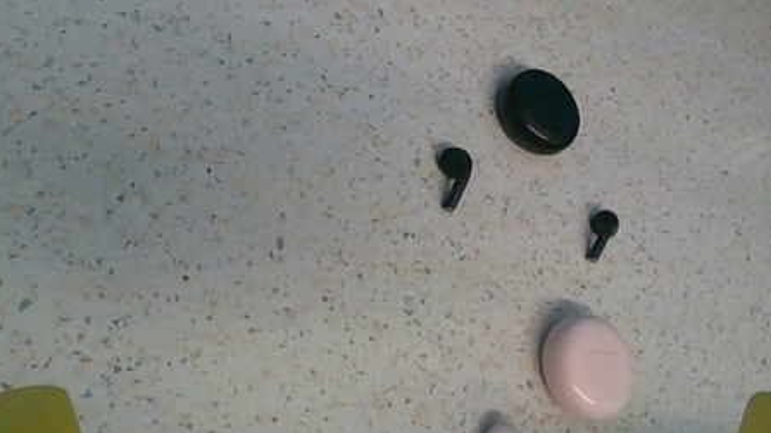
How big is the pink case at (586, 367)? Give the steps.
Physical span ~ 4.8 cm
Endpoints: (586, 313), (586, 418)
Span in the image = 418 - 313 = 105 px
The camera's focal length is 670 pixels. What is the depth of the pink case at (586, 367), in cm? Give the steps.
Depth = focal length * physical span / span in the image = 670 * 4.8 / 105 = 30.6 cm
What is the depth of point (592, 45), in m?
0.439
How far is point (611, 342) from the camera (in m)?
0.325
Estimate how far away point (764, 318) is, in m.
0.428
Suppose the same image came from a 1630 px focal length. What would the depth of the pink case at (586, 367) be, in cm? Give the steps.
Depth = focal length * physical span / span in the image = 1630 * 4.8 / 105 = 74.5 cm
